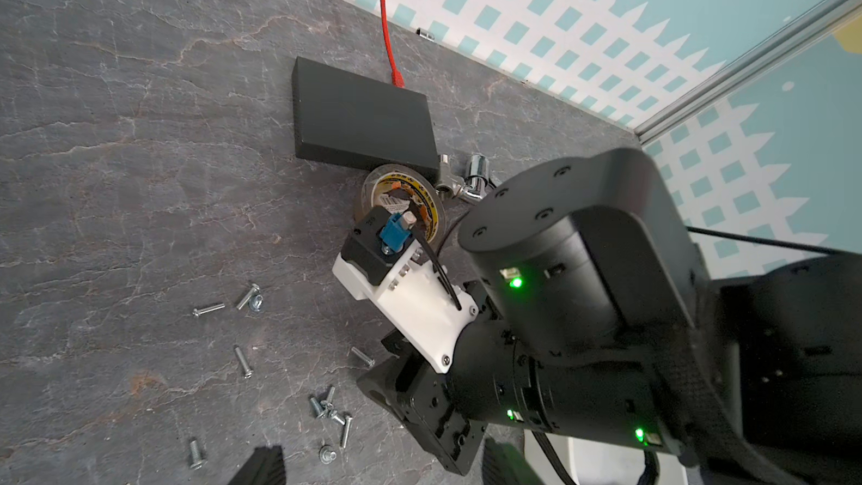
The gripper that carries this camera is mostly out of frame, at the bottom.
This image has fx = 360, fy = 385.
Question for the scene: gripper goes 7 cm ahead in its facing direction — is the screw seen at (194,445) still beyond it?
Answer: yes
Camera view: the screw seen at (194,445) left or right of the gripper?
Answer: It's left for the screw seen at (194,445).
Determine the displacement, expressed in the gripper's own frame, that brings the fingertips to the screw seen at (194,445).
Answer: Go 12.2 cm left, 12.2 cm down and 10.2 cm forward.
